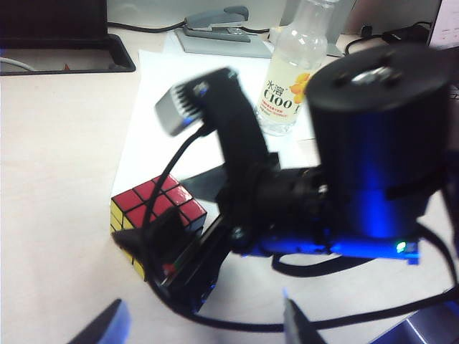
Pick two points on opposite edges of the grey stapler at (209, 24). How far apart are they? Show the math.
Real span ≈ 11.2 cm
Edge pixels: (185, 24), (242, 24)
Span in pixels = 242 − 185 = 57 px
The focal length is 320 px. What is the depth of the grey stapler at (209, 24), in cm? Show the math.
Distance = focal length × real span / span in pixels = 320 × 11.2 / 57 = 62.9 cm
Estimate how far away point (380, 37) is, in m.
0.925
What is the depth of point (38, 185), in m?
0.322
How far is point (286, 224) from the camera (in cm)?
20.2
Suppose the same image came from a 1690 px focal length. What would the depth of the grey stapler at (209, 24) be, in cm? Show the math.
Distance = focal length × real span / span in pixels = 1690 × 11.2 / 57 = 332.1 cm
